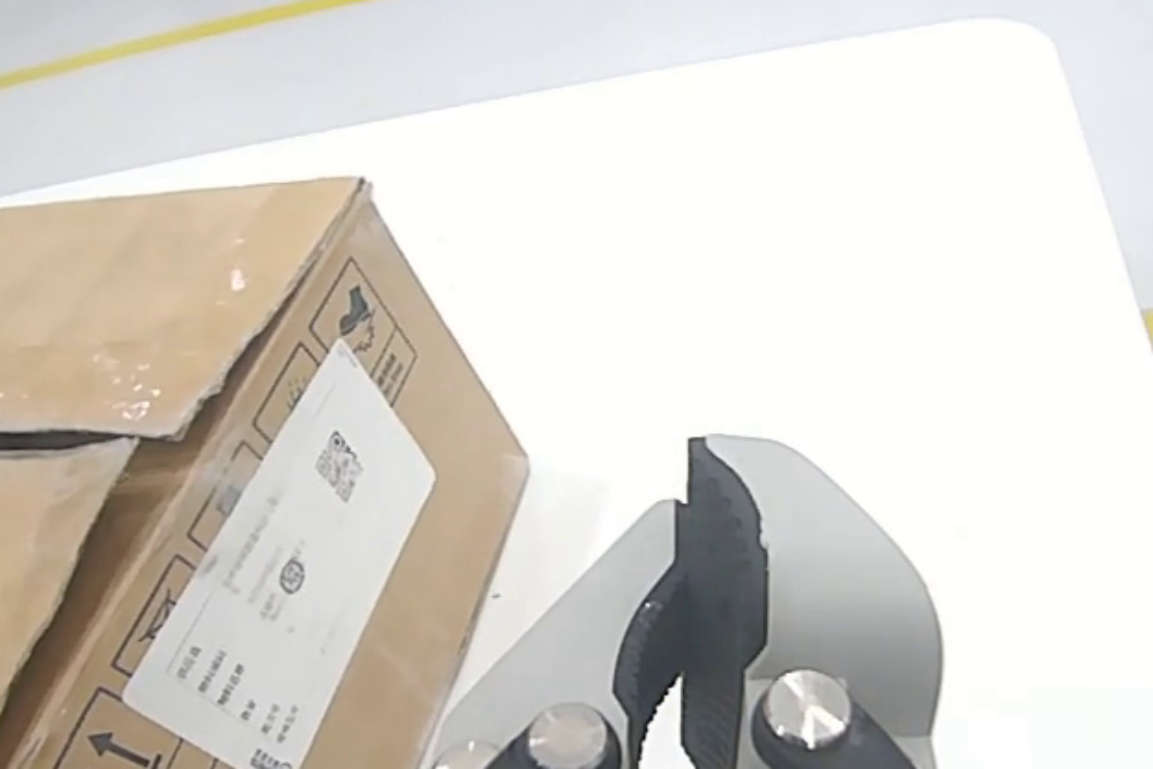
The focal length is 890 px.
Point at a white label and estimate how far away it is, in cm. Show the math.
Pixel: (253, 651)
Edges: (201, 748), (398, 419)
Span in pixels = √((398 − 201)² + (748 − 419)²) = 383 px
Real span ≈ 12.9 cm
Distance = focal length × real span / span in pixels = 890 × 12.9 / 383 = 30.0 cm
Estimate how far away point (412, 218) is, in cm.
56.6
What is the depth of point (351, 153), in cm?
63.1
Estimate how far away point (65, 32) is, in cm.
261.5
